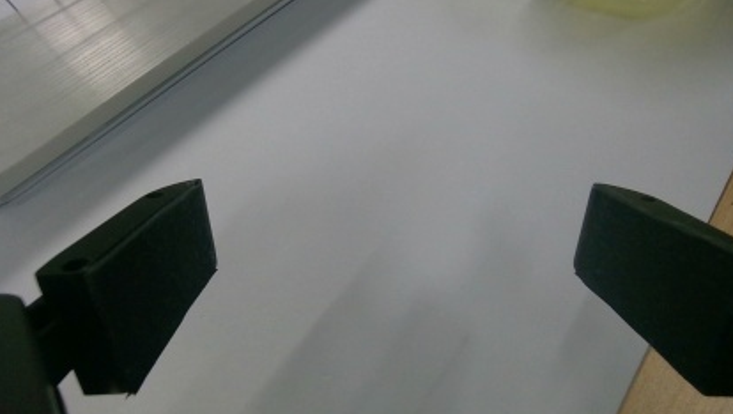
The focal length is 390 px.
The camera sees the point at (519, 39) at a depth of 20.5 centimeters.
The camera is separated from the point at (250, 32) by 24.0 centimeters.
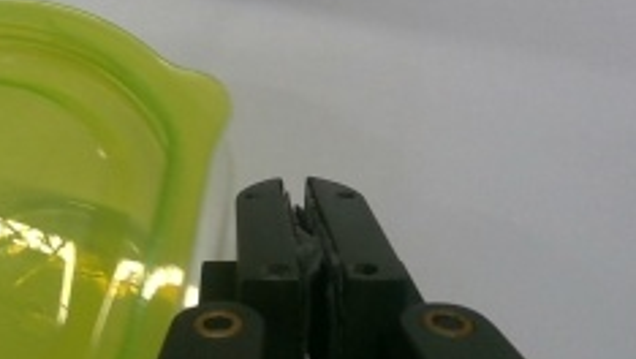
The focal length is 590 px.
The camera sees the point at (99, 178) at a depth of 16.5 centimeters.
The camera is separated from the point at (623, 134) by 18.6 centimeters.
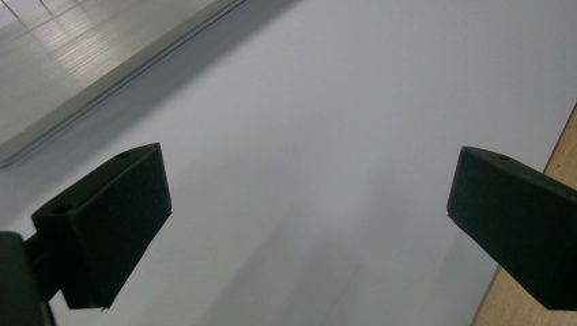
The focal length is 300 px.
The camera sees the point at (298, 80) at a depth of 20.0 centimeters.
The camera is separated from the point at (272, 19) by 24.3 centimeters.
